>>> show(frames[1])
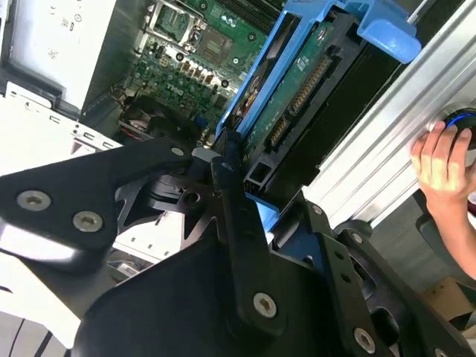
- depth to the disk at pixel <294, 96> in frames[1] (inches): 4.4
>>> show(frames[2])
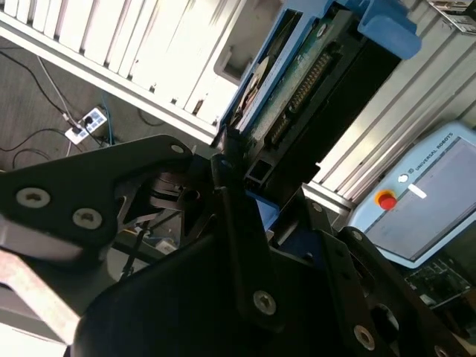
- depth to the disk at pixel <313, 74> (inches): 4.1
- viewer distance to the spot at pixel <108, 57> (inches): 18.6
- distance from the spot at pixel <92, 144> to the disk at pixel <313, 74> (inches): 60.7
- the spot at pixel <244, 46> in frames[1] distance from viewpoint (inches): 16.2
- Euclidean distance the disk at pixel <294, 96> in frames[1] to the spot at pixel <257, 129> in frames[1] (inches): 1.1
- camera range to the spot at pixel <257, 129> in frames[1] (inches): 5.4
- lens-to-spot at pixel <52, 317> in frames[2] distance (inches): 2.4
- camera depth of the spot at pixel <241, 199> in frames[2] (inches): 3.8
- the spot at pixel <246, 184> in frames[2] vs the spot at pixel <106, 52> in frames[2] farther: spot at pixel <106, 52> in frames[2]
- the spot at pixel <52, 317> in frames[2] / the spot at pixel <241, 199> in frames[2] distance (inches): 2.2
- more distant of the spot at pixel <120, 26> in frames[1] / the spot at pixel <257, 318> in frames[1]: spot at pixel <120, 26> in frames[1]
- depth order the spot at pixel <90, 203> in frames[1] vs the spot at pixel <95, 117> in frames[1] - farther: spot at pixel <95, 117> in frames[1]
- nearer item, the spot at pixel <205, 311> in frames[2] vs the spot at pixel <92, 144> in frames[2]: spot at pixel <205, 311> in frames[2]
